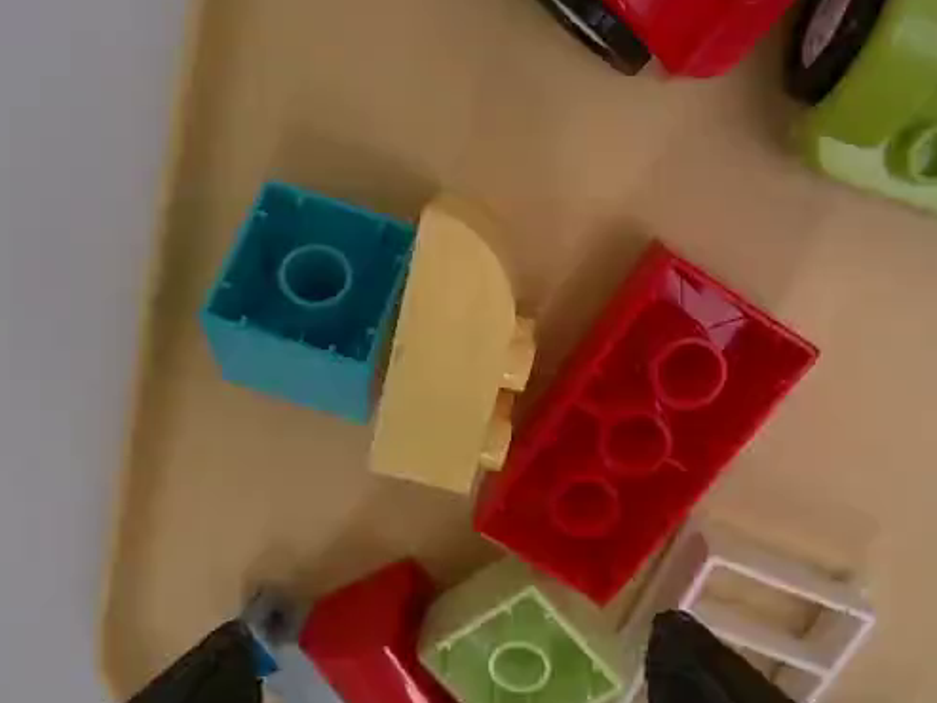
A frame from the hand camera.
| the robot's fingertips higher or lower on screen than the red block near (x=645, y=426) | lower |
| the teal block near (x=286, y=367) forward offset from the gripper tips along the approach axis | 5.6 cm |
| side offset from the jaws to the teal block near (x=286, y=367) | left by 3.1 cm |
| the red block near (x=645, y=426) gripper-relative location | right by 3.6 cm; up by 0.4 cm; forward by 5.4 cm |
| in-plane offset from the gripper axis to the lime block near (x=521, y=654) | right by 1.5 cm; down by 5.1 cm |
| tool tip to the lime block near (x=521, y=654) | 7.3 cm |
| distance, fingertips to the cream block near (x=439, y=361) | 5.2 cm |
